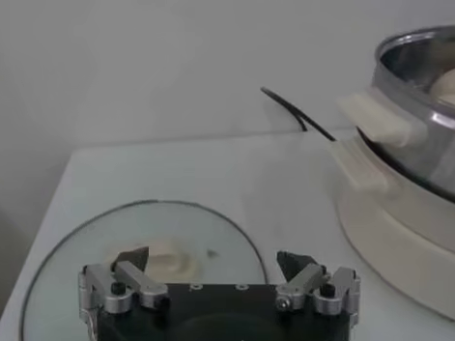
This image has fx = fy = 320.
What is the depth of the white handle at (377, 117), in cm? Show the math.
Physical size ≈ 7.5 cm
Edge pixels: (348, 96), (414, 143)
Apparent size = √((414 - 348)² + (143 - 96)²) = 81 px
Distance from the camera = focal length · physical size / apparent size = 320 · 7.5 / 81 = 29.6 cm
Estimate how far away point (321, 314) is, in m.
0.146
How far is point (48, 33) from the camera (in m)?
0.487
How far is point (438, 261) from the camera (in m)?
0.304
